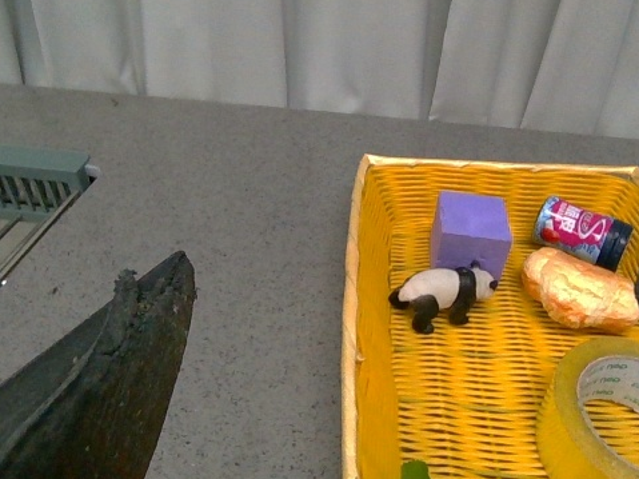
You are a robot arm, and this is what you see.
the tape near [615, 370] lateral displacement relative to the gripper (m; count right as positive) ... +0.165
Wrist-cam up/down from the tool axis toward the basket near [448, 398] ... down
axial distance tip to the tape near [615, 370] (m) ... 0.167
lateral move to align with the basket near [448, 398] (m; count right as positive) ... +0.053
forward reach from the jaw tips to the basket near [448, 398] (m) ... 0.169
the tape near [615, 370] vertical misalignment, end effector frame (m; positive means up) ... -0.232
